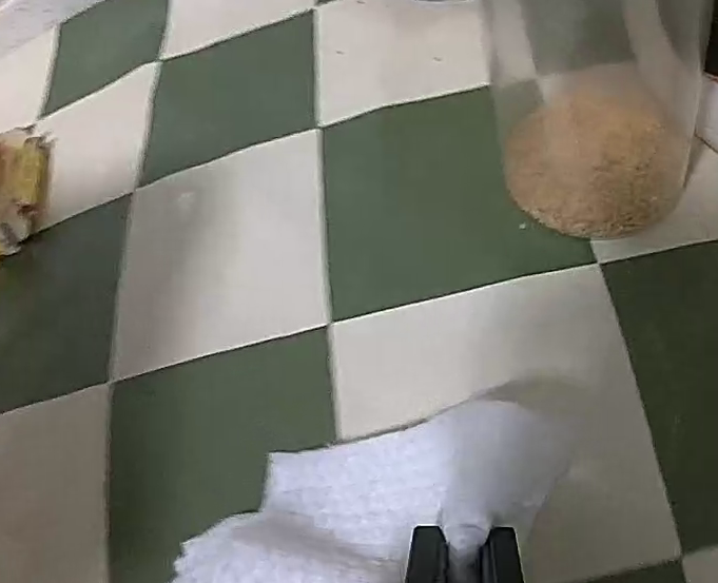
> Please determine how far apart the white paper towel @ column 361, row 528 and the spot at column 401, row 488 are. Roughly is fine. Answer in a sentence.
A string stretched from the white paper towel @ column 361, row 528 to the spot at column 401, row 488 would measure 12 millimeters.
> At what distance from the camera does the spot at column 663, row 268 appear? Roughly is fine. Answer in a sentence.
In camera coordinates, the spot at column 663, row 268 has a depth of 151 millimeters.
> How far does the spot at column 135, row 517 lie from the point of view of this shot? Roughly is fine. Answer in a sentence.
From the lens, the spot at column 135, row 517 is about 159 millimeters away.
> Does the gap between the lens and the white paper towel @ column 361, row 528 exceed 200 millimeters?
Nope
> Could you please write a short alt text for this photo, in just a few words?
Gripper holding a white paper towel
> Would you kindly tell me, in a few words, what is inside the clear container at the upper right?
A light brown, grainy substance
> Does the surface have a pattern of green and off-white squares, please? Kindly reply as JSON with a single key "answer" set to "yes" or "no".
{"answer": "yes"}
